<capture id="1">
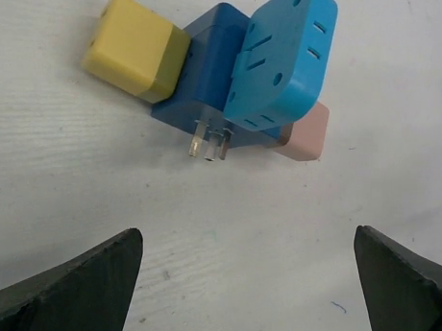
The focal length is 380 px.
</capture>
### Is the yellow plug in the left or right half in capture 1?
left

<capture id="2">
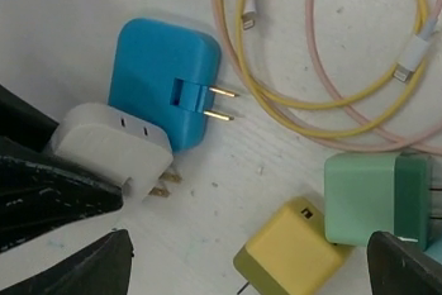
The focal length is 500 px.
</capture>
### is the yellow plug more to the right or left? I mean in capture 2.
right

